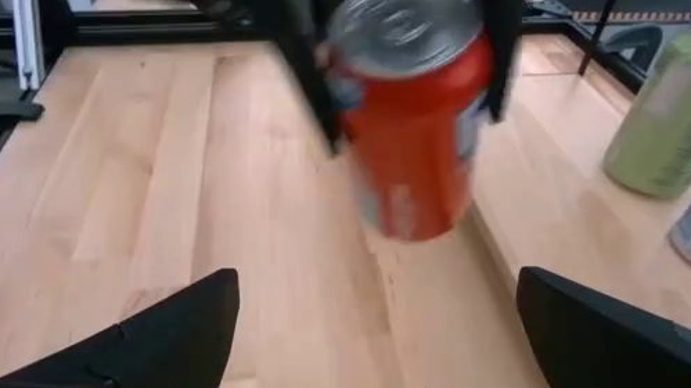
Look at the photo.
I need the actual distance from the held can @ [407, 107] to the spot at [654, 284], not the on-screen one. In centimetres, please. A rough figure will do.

24 cm.

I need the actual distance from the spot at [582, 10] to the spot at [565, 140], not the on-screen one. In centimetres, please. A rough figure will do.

322 cm.

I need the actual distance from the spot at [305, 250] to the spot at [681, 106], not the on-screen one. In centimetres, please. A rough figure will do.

29 cm.

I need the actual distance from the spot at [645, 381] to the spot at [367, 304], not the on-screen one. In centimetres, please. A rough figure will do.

26 cm.

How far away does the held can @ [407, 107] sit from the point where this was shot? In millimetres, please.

163 mm.

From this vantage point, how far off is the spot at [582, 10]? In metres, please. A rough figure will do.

3.05 m.

